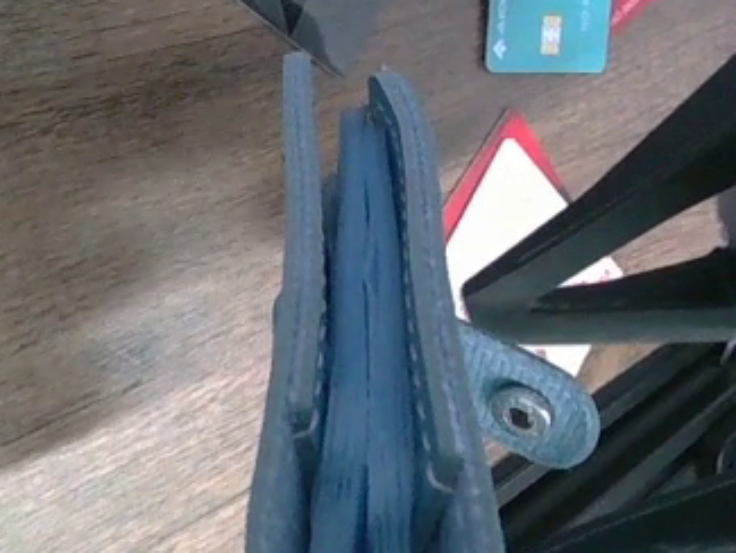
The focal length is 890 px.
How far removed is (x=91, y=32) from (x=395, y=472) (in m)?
0.131

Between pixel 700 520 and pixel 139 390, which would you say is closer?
pixel 700 520

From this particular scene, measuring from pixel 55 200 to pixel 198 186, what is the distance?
0.102 ft

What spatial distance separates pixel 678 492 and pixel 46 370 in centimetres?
11.7

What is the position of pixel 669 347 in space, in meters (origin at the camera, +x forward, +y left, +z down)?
(0.360, -0.122, 0.029)

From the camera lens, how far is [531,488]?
31.2cm

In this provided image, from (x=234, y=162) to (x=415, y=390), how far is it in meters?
0.136

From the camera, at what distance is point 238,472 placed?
8.33 inches

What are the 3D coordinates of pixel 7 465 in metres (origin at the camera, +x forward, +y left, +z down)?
(0.172, 0.070, 0.037)

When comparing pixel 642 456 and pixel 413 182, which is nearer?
pixel 413 182

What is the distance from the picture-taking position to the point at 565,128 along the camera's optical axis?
0.267m

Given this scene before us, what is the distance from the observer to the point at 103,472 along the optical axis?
0.186 m

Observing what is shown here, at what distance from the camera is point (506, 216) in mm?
256

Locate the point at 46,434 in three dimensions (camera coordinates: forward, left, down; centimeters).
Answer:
(17.6, 6.4, 3.1)

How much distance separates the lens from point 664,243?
341mm

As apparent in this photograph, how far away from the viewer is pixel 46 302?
0.170 metres

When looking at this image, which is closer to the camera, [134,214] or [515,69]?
[134,214]

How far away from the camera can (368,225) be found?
0.080 m

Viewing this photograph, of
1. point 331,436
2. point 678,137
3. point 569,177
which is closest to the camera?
point 331,436

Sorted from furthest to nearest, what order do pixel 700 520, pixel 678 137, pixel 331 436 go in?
1. pixel 678 137
2. pixel 700 520
3. pixel 331 436

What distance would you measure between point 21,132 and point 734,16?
262mm

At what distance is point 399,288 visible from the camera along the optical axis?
0.241 feet

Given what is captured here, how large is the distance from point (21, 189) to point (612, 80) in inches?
7.38
